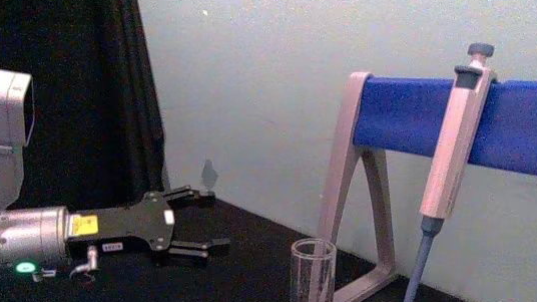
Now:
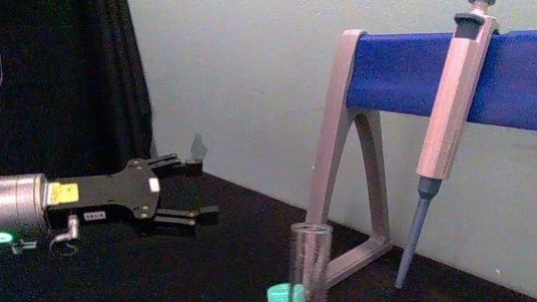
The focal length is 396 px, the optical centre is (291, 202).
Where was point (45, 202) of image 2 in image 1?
[67, 234]
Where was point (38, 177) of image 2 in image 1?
[61, 209]
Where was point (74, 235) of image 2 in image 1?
[93, 266]
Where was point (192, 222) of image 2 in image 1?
[205, 254]
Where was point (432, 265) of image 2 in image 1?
[437, 295]
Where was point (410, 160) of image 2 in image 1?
[414, 194]
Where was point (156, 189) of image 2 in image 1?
[171, 221]
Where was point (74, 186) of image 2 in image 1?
[94, 218]
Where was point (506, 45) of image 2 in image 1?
[504, 94]
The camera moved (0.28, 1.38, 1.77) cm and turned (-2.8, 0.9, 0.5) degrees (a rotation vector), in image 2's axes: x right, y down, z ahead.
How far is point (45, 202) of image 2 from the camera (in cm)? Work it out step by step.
Same point in image 1: (67, 234)
Lens distortion: small
With the camera's turn undone = (67, 234) rotated by (2.8, -0.9, -0.5) degrees = (60, 217)
Shift in x = 60 - 45 = 15 px
Pixels from centre = 60 - 291 = -231 px
Depth = (focal length * move right - pixels from centre * move ahead) / shift = (396 * 0.28 - (-231) * 1.77) / 15 = (110.88 - (-408.87)) / 15 = 519.75 / 15 = 34.6 cm
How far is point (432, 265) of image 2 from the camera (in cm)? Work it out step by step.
Same point in image 1: (437, 295)
Lens distortion: small
With the camera's turn undone = (437, 295) rotated by (2.8, -0.9, -0.5) degrees = (429, 273)
Shift in y = 273 - 265 = 8 px, too small to triangulate
Depth ~ 49.2 cm
